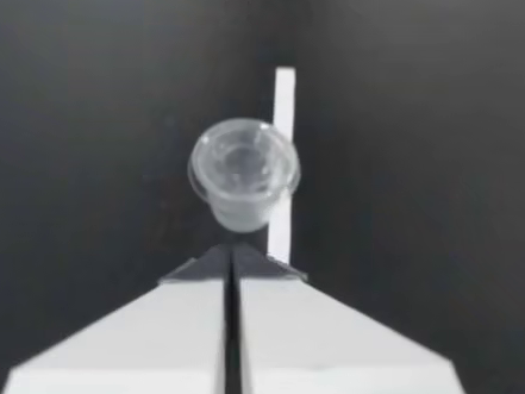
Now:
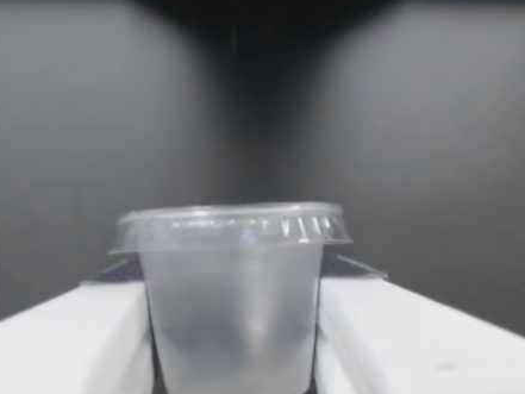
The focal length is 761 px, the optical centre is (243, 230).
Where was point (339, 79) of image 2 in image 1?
out of view
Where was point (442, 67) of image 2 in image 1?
out of view
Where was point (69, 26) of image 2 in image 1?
out of view
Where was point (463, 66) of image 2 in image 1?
out of view
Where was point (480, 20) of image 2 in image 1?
out of view
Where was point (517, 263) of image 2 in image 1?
[488, 2]
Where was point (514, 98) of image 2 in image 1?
out of view
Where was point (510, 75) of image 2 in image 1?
out of view
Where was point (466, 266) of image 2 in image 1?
[448, 3]
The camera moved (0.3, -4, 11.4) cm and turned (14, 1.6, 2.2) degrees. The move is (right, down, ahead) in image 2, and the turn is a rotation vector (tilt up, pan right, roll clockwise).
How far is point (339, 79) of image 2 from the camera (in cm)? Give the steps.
In image 1: out of view, so can't triangulate
Depth by eye ≈ 43.8 cm
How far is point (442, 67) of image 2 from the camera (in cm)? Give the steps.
In image 1: out of view, so can't triangulate
Depth by eye ≈ 44.9 cm
